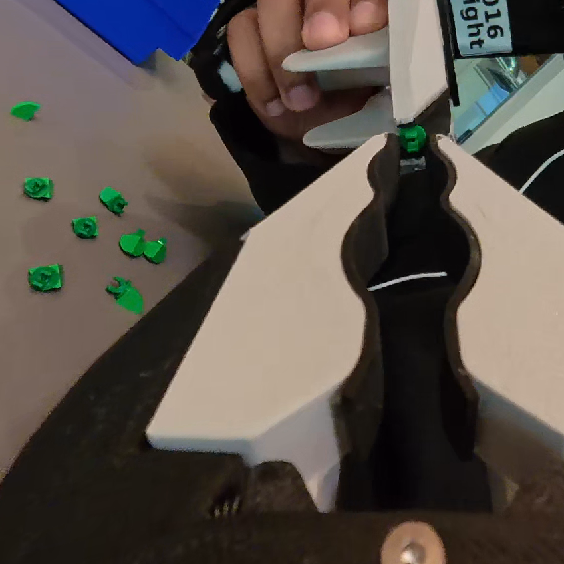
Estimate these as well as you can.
the point at x=372, y=491 distance from lens - 22.9 cm
the point at x=380, y=504 to the point at x=82, y=118 dist - 25.7 cm
the point at x=143, y=191 → the point at x=213, y=475 length - 27.3 cm
nearer item, the point at x=368, y=334 vs the point at x=82, y=118 - The point at x=368, y=334
the point at x=143, y=191 compared to the point at x=213, y=475, nearer - The point at x=213, y=475
the point at x=265, y=441 observed depth - 7.1 cm
